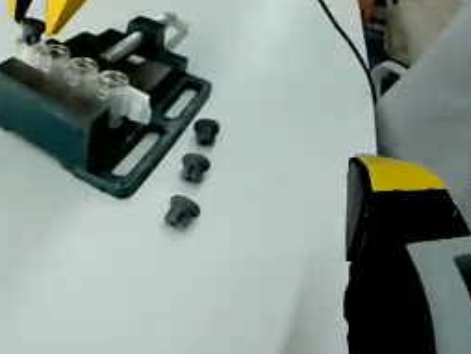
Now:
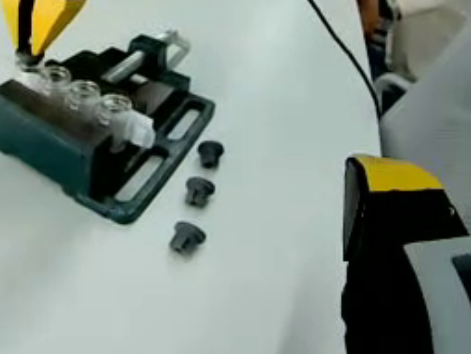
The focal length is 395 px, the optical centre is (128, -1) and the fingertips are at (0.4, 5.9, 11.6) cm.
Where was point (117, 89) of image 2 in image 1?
[115, 68]
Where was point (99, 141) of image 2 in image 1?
[96, 116]
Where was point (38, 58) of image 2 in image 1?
[47, 34]
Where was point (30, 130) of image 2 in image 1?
[30, 106]
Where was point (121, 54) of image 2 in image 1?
[120, 35]
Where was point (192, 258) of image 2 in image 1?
[187, 231]
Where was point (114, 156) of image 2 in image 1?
[111, 131]
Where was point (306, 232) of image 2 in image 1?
[305, 214]
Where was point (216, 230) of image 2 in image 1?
[210, 205]
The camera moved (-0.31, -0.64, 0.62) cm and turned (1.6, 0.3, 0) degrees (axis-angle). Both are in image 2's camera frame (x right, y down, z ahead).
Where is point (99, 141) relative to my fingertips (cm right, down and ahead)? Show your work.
Match in image 1: (96, 116)
Lens distortion: too large to triangulate
Depth ≈ 20.8 cm
Right of the camera ≈ -1.6 cm
Down from the camera ≈ 7.9 cm
Offset = (right, down, depth) − fingertips = (-1.6, 7.9, 20.8) − (0.4, 5.9, 11.6) = (-2.0, 2.0, 9.2) cm
Is that point where the fingertips would close? no
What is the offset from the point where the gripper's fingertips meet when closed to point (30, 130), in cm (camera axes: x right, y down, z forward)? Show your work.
Match in image 1: (30, 106)
Lens distortion: too large to triangulate
Depth ≈ 21.9 cm
Right of the camera ≈ -5.8 cm
Down from the camera ≈ 7.8 cm
Offset = (right, down, depth) − fingertips = (-5.8, 7.8, 21.9) − (0.4, 5.9, 11.6) = (-6.2, 1.9, 10.3) cm
Is that point where the fingertips would close? no
